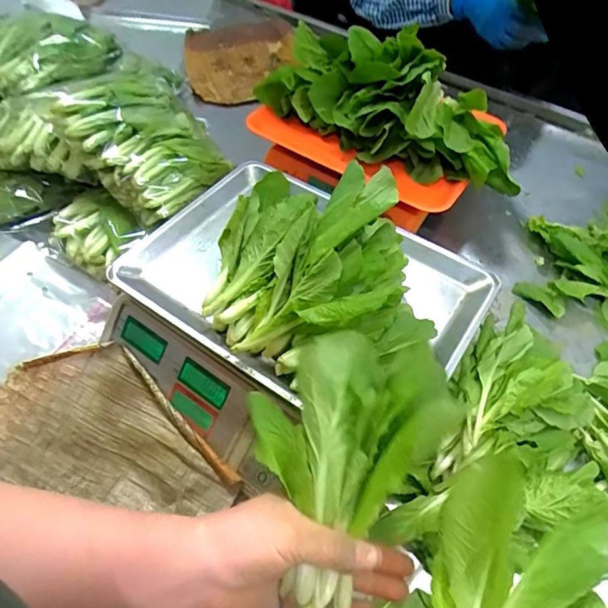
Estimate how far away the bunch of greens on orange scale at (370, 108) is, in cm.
57.9
